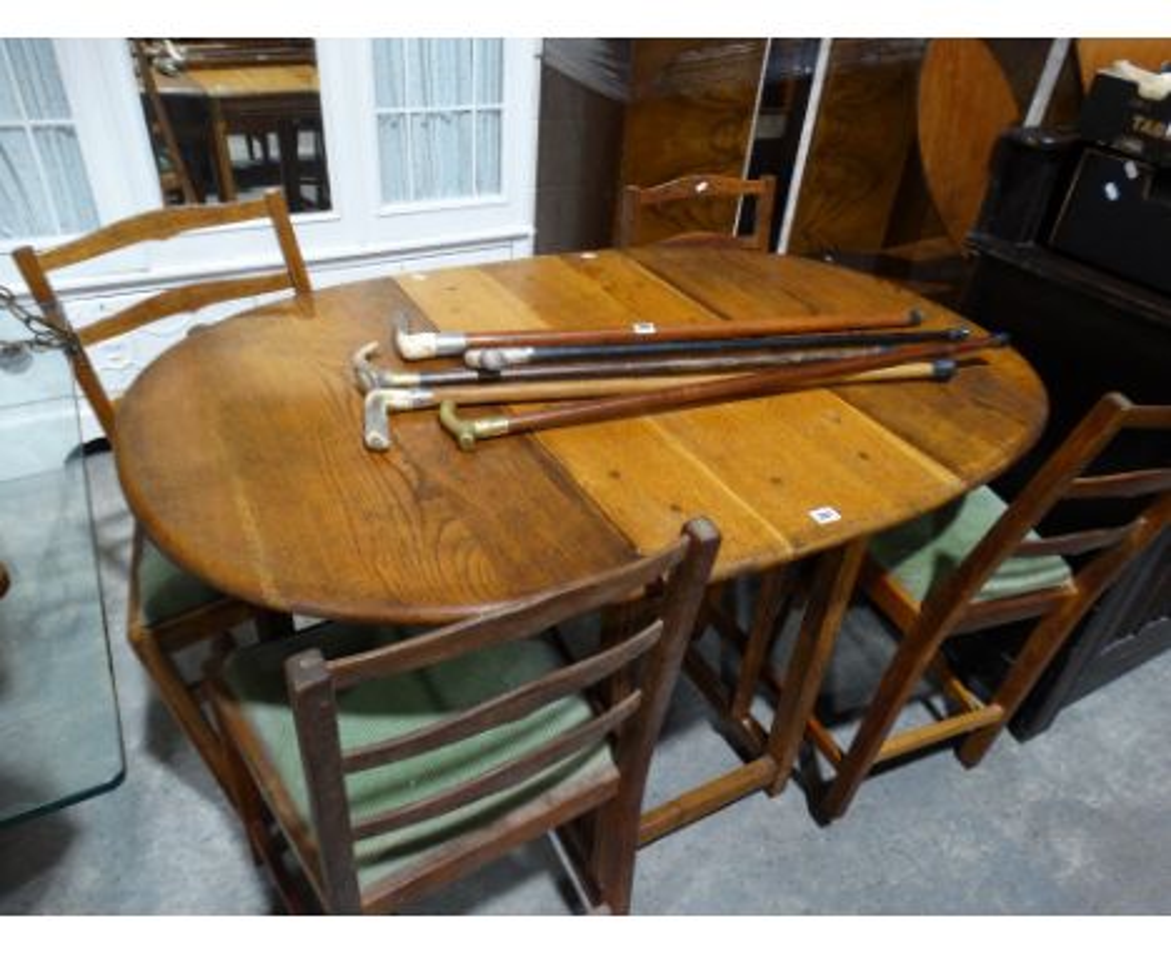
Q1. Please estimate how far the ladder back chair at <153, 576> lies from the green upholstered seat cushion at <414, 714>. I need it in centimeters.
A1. approx. 48.0 centimeters

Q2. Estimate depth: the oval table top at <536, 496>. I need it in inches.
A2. approx. 50.1 inches

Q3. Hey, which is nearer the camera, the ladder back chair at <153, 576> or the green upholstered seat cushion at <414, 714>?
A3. the green upholstered seat cushion

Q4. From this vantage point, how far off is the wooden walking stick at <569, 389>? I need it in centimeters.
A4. approx. 145.6 centimeters

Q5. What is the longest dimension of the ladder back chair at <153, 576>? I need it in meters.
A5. approx. 0.821 meters

